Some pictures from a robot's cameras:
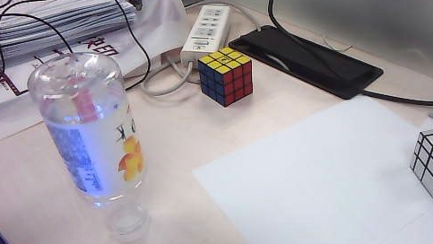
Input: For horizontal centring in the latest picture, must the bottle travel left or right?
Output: Right
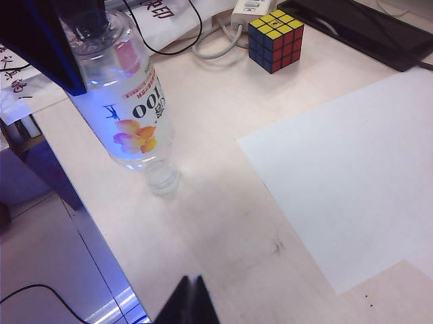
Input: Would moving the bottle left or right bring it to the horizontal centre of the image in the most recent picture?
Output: Right
